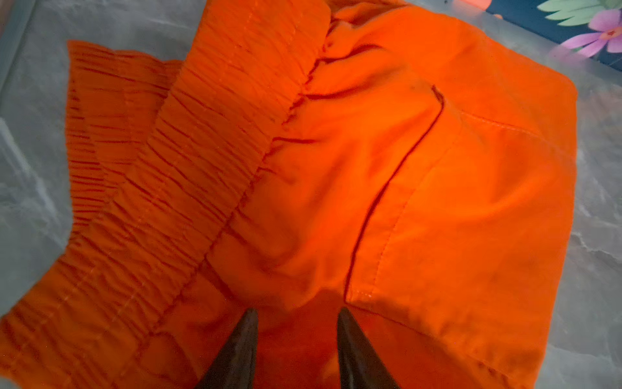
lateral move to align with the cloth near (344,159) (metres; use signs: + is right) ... +0.027
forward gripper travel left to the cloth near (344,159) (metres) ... 0.053
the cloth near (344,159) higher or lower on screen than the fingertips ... higher
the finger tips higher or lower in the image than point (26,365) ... higher
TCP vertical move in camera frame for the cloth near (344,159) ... up
